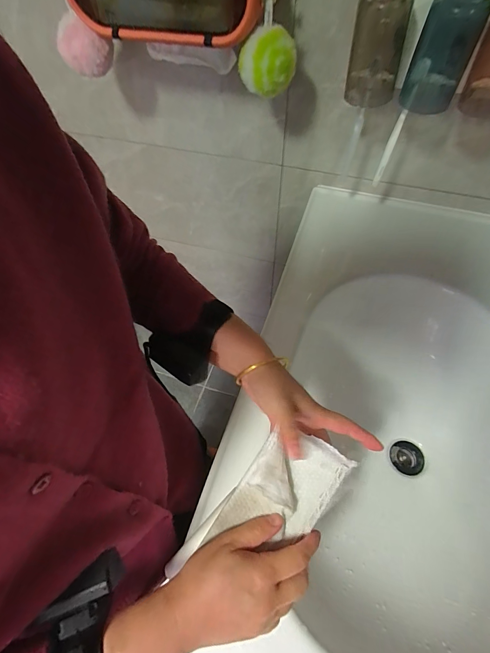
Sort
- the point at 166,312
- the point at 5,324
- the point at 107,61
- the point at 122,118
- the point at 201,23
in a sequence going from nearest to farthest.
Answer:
the point at 5,324, the point at 166,312, the point at 201,23, the point at 107,61, the point at 122,118

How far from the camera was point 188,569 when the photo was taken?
26.0cm

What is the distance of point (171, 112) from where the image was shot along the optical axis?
67.2 centimetres

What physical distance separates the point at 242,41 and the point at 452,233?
1.682 feet

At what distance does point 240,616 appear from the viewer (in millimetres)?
246

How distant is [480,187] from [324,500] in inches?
25.31

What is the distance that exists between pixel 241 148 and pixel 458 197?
0.456 meters

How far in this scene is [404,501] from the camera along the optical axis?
0.522 meters

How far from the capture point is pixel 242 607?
24.6 centimetres

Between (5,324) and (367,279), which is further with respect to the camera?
(367,279)

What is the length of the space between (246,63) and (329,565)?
72.7cm

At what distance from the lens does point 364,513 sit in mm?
514

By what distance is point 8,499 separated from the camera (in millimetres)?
160

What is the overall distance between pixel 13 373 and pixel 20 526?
0.303 ft

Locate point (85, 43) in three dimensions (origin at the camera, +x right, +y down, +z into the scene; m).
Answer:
(-0.256, -0.453, 0.510)

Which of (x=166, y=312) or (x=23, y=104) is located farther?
(x=166, y=312)

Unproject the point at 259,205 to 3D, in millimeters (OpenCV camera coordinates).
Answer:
(37, -309, 808)

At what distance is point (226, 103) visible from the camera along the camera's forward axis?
61.8 cm

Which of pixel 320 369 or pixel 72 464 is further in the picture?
pixel 320 369

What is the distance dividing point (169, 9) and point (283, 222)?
0.472 meters

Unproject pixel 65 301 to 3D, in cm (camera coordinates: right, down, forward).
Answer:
(-11.0, -1.5, 19.3)

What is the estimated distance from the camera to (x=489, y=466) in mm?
483

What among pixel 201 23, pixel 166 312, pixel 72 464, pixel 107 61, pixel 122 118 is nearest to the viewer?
pixel 72 464
